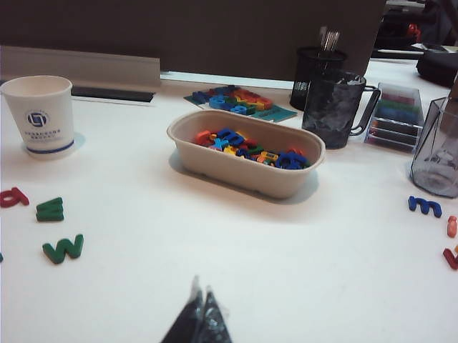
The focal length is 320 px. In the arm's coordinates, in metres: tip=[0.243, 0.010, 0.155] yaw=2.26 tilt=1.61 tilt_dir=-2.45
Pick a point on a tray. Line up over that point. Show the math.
Tray: pixel (243, 168)
Where the gripper would land: below the picture
Offset right in the picture ≈ 0.021 m
Offset up in the picture ≈ 0.244 m
Picture right, in the arm's axes = (cos(yaw), sin(yaw)) = (cos(2.26), sin(2.26)) = (-0.636, 0.772)
Picture up, in the arm's axes = (-sin(yaw), cos(yaw)) = (-0.772, -0.636)
Move = offset right × picture right + offset up × picture up = 0.021 × (-0.636, 0.772) + 0.244 × (-0.772, -0.636) = (-0.202, -0.139) m
Target = tip + move = (0.243, 0.010) + (-0.202, -0.139) = (0.041, -0.129) m
Length of the move = √((-0.202)² + (-0.139)²) = 0.245 m
Lined up already (within 0.02 m)? 0.245 ≥ 0.02, so no
